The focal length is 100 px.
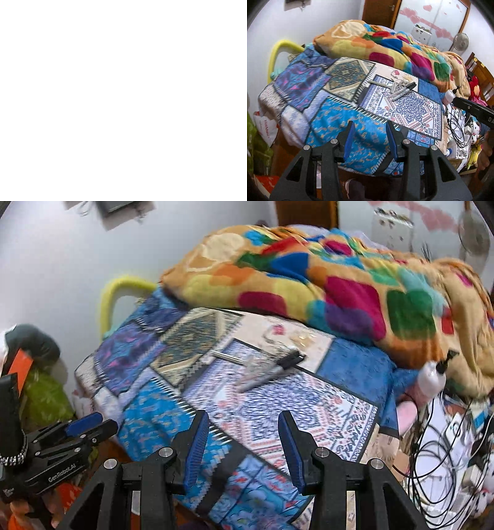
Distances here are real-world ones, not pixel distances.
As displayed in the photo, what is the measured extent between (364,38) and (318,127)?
541mm

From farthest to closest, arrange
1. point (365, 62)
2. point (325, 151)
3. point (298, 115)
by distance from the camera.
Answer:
1. point (365, 62)
2. point (298, 115)
3. point (325, 151)

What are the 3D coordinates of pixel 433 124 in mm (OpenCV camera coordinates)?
(235, 91, 289)

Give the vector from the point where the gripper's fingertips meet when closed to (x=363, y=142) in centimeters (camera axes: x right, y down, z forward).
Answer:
(-2.3, 8.9, 12.7)

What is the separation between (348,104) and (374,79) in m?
0.147

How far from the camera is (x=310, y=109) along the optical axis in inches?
9.92

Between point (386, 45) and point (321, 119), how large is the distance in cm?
52.2

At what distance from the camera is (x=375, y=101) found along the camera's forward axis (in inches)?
12.18

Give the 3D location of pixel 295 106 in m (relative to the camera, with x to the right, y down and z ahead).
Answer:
(-0.237, 0.021, 0.230)

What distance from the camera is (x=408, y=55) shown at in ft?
1.539

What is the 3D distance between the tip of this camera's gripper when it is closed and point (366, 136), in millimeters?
136

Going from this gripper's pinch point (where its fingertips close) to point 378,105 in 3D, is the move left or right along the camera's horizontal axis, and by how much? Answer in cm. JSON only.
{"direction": "right", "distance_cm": 2.6}

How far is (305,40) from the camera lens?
2.820 feet

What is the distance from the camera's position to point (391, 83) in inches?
14.53

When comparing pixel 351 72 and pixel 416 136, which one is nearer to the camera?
pixel 416 136

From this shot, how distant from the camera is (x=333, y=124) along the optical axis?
0.249 metres

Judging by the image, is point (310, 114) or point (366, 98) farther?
point (366, 98)

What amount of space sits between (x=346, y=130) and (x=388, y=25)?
2.786 metres

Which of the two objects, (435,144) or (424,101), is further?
(424,101)

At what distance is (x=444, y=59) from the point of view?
506 millimetres

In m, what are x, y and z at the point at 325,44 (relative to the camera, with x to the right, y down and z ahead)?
(-0.284, -0.345, 0.474)

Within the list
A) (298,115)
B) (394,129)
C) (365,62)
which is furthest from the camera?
(365,62)

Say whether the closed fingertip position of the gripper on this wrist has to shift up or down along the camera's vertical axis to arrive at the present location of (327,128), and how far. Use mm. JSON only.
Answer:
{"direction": "down", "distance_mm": 46}

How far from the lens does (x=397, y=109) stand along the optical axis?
30.3cm

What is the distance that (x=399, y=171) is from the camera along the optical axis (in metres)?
0.253

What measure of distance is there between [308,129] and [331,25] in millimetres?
1787

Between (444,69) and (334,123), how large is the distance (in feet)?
2.139
